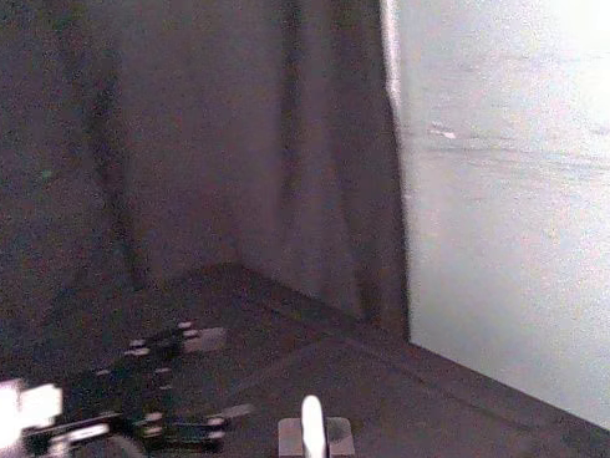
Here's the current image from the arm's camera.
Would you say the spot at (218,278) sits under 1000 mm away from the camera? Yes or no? Yes.
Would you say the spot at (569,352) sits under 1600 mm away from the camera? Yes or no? Yes.
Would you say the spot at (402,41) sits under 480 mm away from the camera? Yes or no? No.
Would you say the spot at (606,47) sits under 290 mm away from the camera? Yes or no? No.
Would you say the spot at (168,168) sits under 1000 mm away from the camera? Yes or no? Yes.
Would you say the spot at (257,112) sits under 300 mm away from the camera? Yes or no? No.
